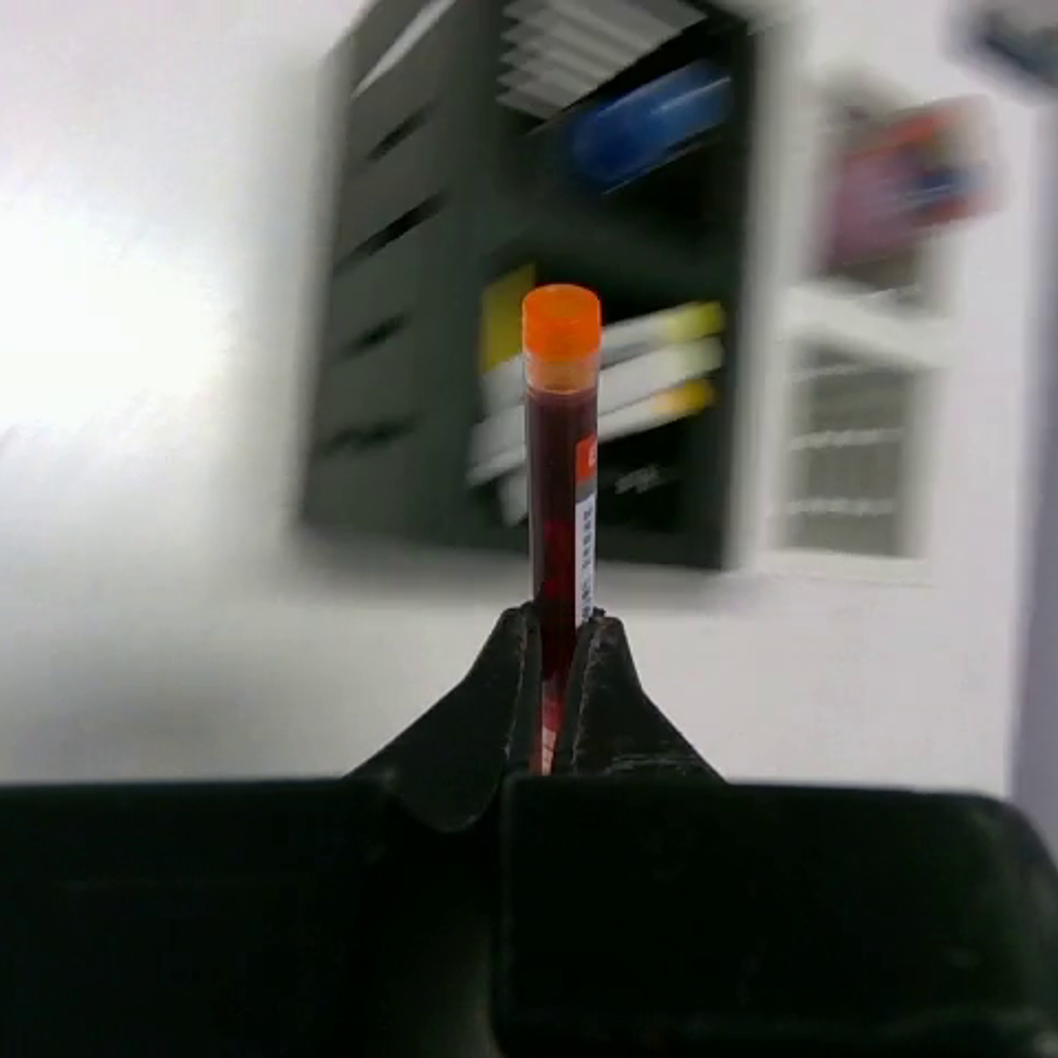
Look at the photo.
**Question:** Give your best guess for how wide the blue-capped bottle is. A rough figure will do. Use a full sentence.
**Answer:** To fit around the blue-capped bottle, the fingers should spread 2 centimetres.

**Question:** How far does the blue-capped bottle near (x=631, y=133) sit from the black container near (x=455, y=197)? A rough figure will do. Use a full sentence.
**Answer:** The black container near (x=455, y=197) and the blue-capped bottle near (x=631, y=133) sit about 5 centimetres from each other.

